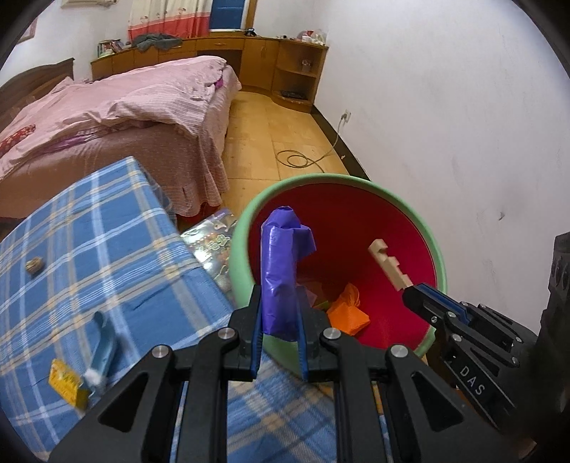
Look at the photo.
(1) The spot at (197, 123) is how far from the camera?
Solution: 23.0 inches
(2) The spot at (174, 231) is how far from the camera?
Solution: 8.2 inches
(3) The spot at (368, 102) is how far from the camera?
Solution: 43.2 inches
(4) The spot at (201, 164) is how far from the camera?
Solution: 26.4 inches
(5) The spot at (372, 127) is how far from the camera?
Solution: 43.6 inches
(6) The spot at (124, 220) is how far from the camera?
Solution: 8.1 inches
